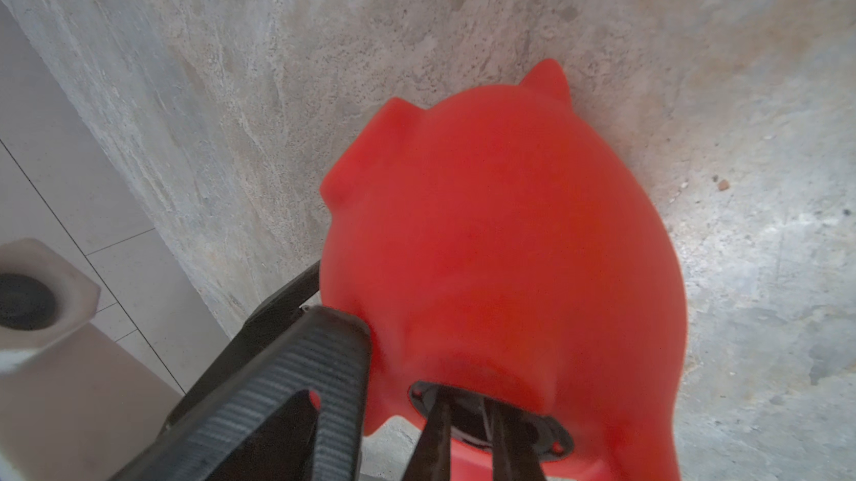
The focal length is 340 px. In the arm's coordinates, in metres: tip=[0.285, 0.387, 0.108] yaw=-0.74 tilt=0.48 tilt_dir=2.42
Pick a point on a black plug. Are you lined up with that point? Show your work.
Black plug: at (532, 430)
Spot straight below the gripper: (562, 244)
Offset right in the picture ≈ 0.018 m (measured in the arm's xy plane; from this camera angle, the point appears left of the landing spot)
Offset up in the picture ≈ 0.013 m (measured in the arm's xy plane; from this camera angle, the point appears below the landing spot)
Picture right, in the arm's axes = (cos(yaw), sin(yaw)) = (cos(-0.74), sin(-0.74)) = (0.738, -0.674)
Picture up, in the arm's axes = (-sin(yaw), cos(yaw)) = (0.674, 0.738)
Move = offset right × picture right + offset up × picture up = 0.018 × (0.738, -0.674) + 0.013 × (0.674, 0.738) = (0.022, -0.003) m
Goal = tip + move = (0.285, 0.387) + (0.022, -0.003) = (0.307, 0.384) m
Distance to move = √(0.022² + (-0.003)²) = 0.022 m
Lined up (within 0.02 m)? 0.022 ≥ 0.02, so no
